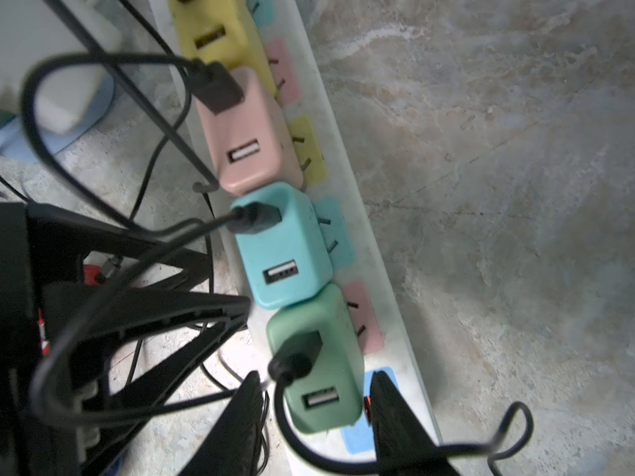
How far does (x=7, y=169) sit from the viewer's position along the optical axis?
0.192 meters

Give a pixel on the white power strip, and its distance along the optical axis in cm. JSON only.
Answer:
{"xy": [388, 288], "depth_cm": 13.6}

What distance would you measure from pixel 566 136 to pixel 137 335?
0.225 meters

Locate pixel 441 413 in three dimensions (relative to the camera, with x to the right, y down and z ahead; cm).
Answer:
(7.3, 9.6, 16.0)

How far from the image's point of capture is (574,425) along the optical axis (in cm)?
15.2

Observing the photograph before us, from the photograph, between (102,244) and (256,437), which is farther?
(102,244)

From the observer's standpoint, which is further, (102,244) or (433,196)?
(433,196)

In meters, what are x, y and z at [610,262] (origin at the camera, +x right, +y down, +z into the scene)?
(0.160, 0.012, 0.151)

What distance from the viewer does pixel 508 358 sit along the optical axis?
15.6 cm

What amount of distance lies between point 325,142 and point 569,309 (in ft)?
0.525

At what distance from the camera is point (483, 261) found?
0.518ft

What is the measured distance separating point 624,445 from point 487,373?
0.248 feet

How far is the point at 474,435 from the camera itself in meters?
0.158

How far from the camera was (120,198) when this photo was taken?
0.591 feet

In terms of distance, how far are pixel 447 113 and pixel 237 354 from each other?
0.622 feet

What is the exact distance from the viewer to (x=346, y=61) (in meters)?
0.167

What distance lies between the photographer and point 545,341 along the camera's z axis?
0.505 ft

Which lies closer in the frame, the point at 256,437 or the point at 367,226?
the point at 256,437
